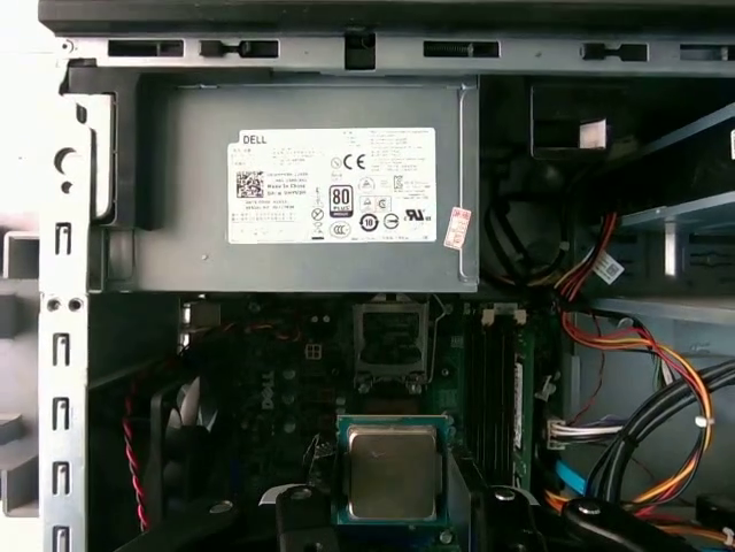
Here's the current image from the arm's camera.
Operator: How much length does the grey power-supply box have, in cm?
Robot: Around 12.2 cm.
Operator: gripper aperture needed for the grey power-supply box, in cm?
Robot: Around 8.0 cm.
